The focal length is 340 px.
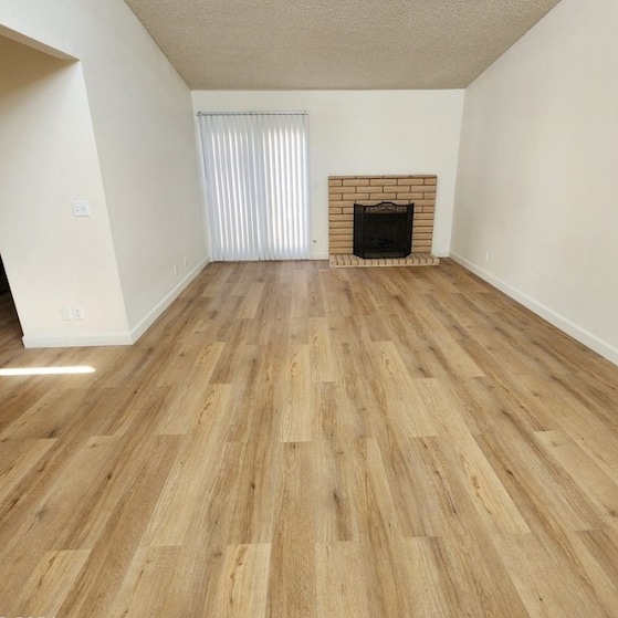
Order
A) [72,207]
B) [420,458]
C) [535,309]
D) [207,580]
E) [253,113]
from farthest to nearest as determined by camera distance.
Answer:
1. [253,113]
2. [535,309]
3. [72,207]
4. [420,458]
5. [207,580]

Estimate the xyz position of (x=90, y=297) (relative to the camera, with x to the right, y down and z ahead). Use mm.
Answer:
(-1633, -92, 2594)

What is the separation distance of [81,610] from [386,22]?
13.5ft

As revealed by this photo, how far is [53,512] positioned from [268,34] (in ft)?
12.4

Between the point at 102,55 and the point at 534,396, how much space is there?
3580mm

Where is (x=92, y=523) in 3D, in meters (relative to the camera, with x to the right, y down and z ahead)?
(-0.81, 0.80, 1.35)

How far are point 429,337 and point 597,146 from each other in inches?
71.1

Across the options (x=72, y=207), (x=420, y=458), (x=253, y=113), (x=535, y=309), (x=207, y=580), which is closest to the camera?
(x=207, y=580)

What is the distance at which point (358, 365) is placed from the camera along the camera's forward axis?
2.33 meters

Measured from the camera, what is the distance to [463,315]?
3.07 meters

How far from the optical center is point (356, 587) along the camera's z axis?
3.65ft

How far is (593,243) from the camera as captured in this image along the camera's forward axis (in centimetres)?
240

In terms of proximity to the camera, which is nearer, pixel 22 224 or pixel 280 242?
pixel 22 224

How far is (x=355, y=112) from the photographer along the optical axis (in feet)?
15.0

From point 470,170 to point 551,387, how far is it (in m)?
3.28

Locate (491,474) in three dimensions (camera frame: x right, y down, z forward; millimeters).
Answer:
(788, 709, 1479)

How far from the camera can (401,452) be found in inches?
63.4

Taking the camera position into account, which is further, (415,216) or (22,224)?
(415,216)

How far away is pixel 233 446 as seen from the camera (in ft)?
5.55

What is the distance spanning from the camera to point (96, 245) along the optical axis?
2439 millimetres

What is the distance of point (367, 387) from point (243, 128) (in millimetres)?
4073

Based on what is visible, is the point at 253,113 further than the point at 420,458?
Yes

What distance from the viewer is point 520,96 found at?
3.14 meters
